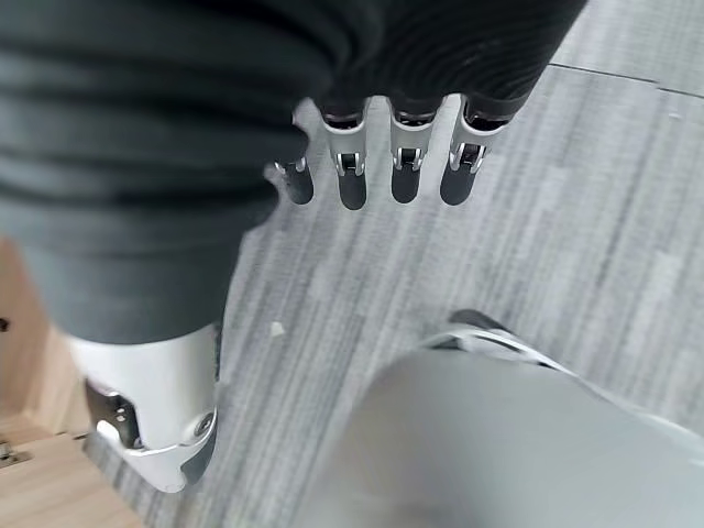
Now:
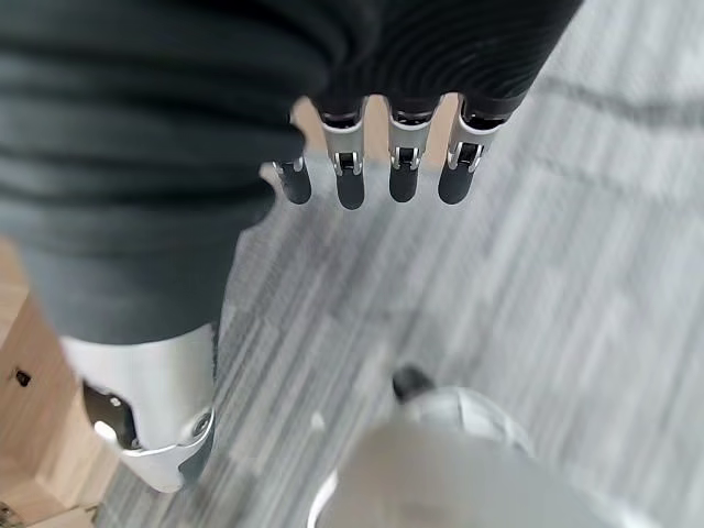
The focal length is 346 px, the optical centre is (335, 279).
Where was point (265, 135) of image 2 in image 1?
on the gripper
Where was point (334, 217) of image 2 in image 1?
hidden
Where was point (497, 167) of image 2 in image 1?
hidden
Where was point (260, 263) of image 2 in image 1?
hidden
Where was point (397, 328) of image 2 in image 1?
[343, 234]
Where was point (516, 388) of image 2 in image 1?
[456, 274]
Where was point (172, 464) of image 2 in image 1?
on the gripper
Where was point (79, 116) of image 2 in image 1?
on the gripper
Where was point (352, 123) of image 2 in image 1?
on the gripper
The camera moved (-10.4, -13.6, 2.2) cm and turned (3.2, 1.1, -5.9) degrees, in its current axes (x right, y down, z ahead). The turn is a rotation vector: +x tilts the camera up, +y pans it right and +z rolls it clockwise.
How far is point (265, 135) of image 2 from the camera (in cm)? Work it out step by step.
In image 1: it moves with the camera, so can't triangulate
Estimated depth ~ 6.3 cm
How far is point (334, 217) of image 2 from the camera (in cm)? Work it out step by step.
In image 1: hidden, so can't triangulate
Estimated depth ~ 69.5 cm
